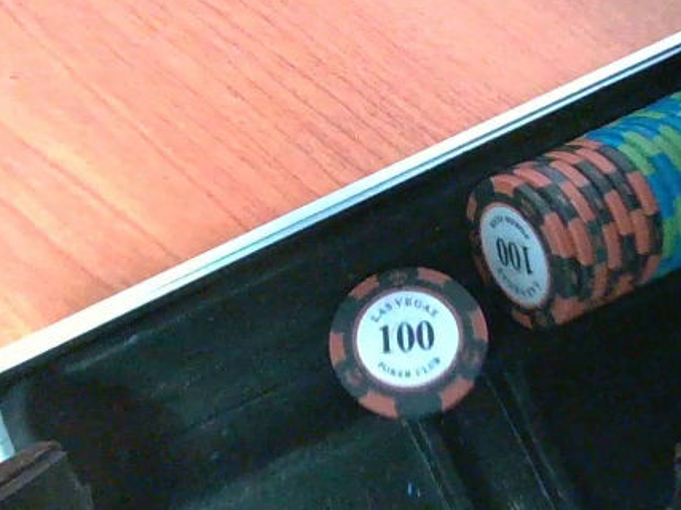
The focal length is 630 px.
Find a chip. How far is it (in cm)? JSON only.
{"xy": [407, 341], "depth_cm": 15.6}
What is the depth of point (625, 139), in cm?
14.5
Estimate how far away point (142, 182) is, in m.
0.180
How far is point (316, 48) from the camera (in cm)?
18.8
